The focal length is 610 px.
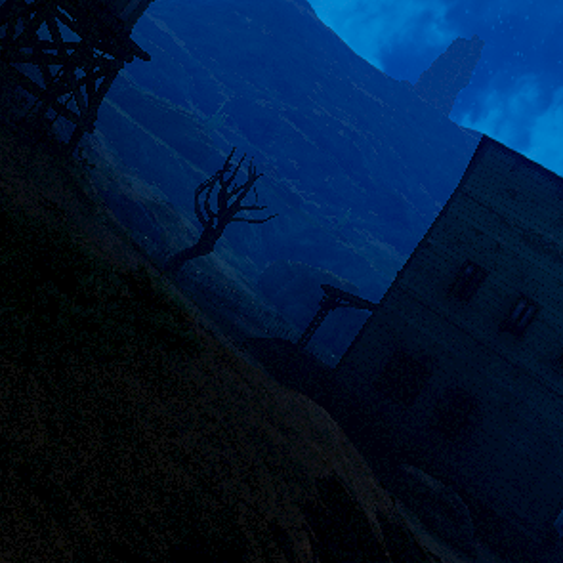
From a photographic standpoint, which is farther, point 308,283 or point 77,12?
point 308,283

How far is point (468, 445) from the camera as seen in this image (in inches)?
806

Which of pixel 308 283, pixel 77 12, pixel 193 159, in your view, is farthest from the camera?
pixel 193 159

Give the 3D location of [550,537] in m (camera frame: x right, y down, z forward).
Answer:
(8.52, 7.93, 20.42)

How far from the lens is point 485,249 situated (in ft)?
68.2

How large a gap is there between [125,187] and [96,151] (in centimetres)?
728

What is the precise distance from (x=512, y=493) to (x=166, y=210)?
27.5 metres

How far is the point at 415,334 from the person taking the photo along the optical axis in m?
21.0

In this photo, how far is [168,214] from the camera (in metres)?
39.9

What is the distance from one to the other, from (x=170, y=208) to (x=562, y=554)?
31.6 metres

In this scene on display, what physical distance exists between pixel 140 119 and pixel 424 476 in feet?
181

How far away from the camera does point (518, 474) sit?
66.2 ft

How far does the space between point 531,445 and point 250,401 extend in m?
17.6

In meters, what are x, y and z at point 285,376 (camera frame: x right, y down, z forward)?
(0.16, 3.31, 22.62)

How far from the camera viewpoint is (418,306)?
21.0 metres

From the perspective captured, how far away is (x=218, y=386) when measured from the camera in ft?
16.5

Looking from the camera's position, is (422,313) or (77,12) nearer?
(77,12)

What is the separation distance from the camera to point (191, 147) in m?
68.6

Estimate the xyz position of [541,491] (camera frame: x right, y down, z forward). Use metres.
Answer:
(8.15, 6.44, 20.06)

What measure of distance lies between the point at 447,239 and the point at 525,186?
325 centimetres

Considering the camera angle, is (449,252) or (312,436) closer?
(312,436)

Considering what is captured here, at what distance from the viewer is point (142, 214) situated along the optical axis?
3569 centimetres

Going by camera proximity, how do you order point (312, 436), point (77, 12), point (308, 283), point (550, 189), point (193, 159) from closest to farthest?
1. point (312, 436)
2. point (77, 12)
3. point (550, 189)
4. point (308, 283)
5. point (193, 159)
